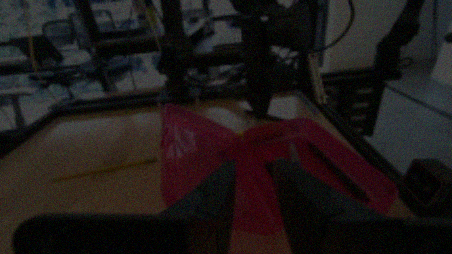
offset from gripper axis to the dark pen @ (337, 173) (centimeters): 15 right, then 12 down
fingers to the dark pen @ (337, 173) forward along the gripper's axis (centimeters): 20
